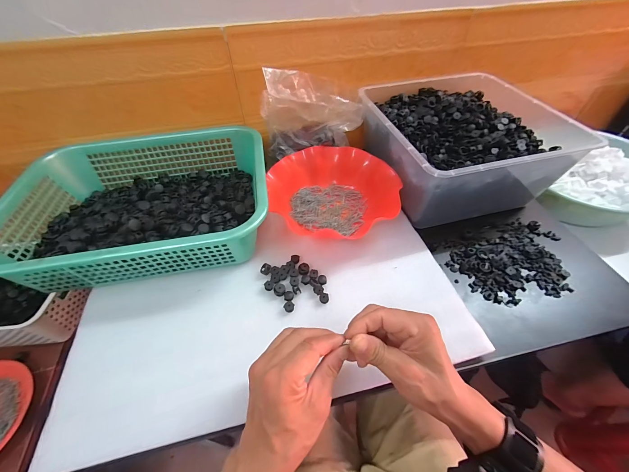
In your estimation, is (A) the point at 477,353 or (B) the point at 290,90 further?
(B) the point at 290,90

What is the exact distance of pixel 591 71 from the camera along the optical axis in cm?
84.1

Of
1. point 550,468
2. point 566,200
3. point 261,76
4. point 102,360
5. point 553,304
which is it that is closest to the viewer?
point 550,468

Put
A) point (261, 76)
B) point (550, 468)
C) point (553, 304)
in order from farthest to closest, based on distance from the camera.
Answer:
point (261, 76) > point (553, 304) > point (550, 468)

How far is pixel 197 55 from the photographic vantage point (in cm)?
45.9

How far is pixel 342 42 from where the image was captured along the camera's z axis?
49.1cm

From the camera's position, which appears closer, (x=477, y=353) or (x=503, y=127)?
(x=477, y=353)

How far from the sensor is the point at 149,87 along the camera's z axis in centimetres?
47.5

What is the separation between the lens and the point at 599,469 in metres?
0.764

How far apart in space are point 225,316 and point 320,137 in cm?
36.5

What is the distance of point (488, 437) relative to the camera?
239 millimetres

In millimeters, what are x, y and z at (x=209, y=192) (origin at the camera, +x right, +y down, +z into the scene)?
(-194, -79, 503)

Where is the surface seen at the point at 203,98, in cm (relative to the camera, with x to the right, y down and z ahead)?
(-20.7, -25.8, 51.2)

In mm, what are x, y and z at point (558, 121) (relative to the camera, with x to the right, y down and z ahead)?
(415, -195, 463)

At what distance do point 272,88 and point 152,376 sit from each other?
483 millimetres

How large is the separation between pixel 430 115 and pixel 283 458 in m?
0.574

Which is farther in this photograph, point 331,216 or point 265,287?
point 331,216

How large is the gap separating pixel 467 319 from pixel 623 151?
2.140 feet

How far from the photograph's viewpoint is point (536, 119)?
19.59 inches

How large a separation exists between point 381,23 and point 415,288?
0.455 metres

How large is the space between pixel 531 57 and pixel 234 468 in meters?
1.438

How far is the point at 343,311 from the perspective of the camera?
385 mm

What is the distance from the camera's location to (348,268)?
425 millimetres
